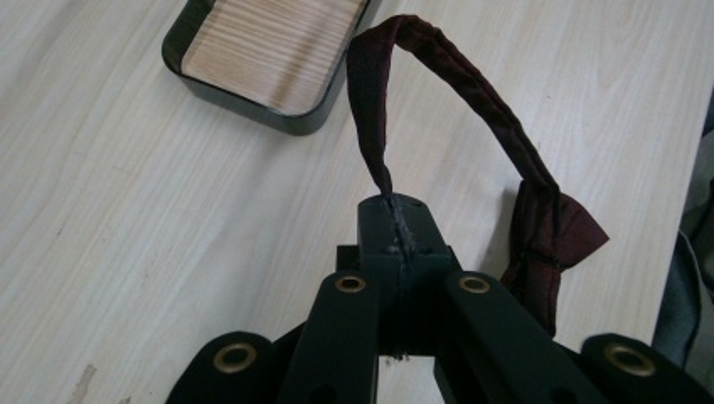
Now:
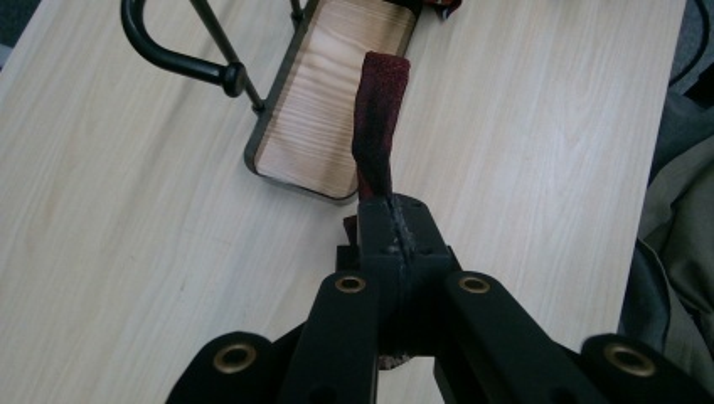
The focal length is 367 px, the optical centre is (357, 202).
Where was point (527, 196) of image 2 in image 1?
[547, 144]
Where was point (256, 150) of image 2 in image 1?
[186, 50]
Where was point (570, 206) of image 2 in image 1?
[600, 161]
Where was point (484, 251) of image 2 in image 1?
[486, 211]
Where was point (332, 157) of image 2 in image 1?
[290, 68]
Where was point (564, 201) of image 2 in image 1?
[594, 154]
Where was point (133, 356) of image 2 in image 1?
out of view
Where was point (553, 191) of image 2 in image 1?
[580, 140]
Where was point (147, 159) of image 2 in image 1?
[30, 51]
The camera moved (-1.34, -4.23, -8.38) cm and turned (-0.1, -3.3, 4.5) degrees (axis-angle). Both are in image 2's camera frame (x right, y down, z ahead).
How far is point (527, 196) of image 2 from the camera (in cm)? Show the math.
In image 1: (547, 144)
Lens distortion: small
With the camera's turn undone = (547, 144) rotated by (0.1, 3.3, -4.5) degrees = (569, 125)
Shift in y = 125 - 196 = -71 px
Pixels from centre = 125 - 202 = -77 px
Depth = (focal length * move down - pixels from centre * move ahead) / shift = (367 * (-4.23) - (-77) * (-8.38)) / (-71) = (-1552.41 - 645.26) / (-71) = -2197.67 / (-71) = 31.0 cm
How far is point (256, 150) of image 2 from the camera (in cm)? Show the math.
In image 1: (186, 50)
Lens distortion: small
With the camera's turn undone = (186, 50) rotated by (0.1, 3.3, -4.5) degrees = (200, 66)
Shift in y = 66 - 150 = -84 px
Pixels from centre = 66 - 202 = -136 px
Depth = (focal length * move down - pixels from centre * move ahead) / shift = (367 * (-4.23) - (-136) * (-8.38)) / (-84) = (-1552.41 - 1139.68) / (-84) = -2692.09 / (-84) = 32.0 cm
